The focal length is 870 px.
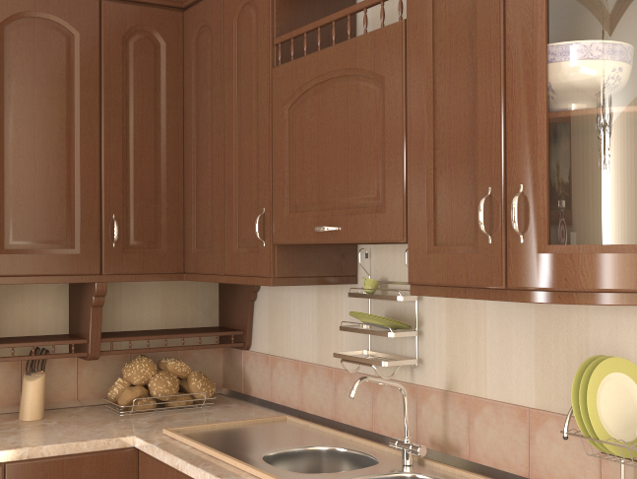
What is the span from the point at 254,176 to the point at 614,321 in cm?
114

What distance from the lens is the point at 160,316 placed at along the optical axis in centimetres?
328

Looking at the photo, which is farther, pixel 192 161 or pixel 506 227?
pixel 192 161

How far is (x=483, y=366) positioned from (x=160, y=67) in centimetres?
152

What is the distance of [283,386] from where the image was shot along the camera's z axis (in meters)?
3.03

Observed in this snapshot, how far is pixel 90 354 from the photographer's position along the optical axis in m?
2.89

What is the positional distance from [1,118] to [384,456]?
155cm

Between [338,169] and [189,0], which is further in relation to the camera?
[189,0]

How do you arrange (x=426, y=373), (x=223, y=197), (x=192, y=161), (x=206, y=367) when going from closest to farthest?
(x=426, y=373) < (x=223, y=197) < (x=192, y=161) < (x=206, y=367)

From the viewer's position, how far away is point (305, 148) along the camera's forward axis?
2.36m

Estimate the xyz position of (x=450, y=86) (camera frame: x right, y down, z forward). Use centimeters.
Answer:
(28, -33, 190)

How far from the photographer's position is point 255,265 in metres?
2.59

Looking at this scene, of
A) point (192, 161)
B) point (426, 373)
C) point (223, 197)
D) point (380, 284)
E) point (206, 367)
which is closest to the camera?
point (426, 373)

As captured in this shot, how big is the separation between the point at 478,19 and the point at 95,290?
1.60m

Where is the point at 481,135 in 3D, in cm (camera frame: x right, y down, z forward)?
(33, -21, 180)

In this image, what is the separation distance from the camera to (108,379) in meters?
3.16

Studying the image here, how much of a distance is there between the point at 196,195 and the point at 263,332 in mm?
573

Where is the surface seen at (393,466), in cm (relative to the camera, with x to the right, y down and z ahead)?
(19, 58, 225)

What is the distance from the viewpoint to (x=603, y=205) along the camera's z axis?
5.39ft

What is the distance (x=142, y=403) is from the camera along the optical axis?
2.97m

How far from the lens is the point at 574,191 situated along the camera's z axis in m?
1.66

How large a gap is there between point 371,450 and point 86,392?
120cm
